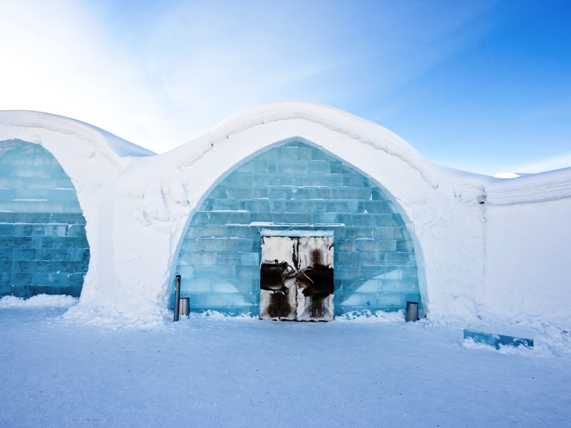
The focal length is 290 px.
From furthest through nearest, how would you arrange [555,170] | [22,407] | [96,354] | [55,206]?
[55,206]
[555,170]
[96,354]
[22,407]

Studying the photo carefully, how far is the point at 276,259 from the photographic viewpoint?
17.2ft

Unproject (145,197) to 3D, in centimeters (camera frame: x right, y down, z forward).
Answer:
(-239, -28, 512)

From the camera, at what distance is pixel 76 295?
595 centimetres

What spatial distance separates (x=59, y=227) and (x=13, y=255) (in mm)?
1062

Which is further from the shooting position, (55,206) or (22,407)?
(55,206)

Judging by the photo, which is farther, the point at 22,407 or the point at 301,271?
the point at 301,271

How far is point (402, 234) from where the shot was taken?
215 inches

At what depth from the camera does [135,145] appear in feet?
24.6

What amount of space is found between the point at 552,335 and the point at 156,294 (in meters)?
6.22

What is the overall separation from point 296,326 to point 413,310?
6.97 ft

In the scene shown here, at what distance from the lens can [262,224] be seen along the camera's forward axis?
5481 mm

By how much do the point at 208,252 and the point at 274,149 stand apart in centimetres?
231

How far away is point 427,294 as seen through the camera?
5.14 metres

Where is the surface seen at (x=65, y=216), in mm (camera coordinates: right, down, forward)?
(-4348, 49, 5991)

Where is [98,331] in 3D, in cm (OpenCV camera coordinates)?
(-284, 179, 458)

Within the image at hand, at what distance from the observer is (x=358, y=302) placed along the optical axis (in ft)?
17.7

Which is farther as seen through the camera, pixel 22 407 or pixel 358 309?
pixel 358 309

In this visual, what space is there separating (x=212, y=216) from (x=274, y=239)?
127cm

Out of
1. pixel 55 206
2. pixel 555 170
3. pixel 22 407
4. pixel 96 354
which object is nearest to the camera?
pixel 22 407

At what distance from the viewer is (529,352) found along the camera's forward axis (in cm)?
380

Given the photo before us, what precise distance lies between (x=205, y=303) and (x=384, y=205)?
3822 mm

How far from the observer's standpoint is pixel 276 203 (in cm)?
550
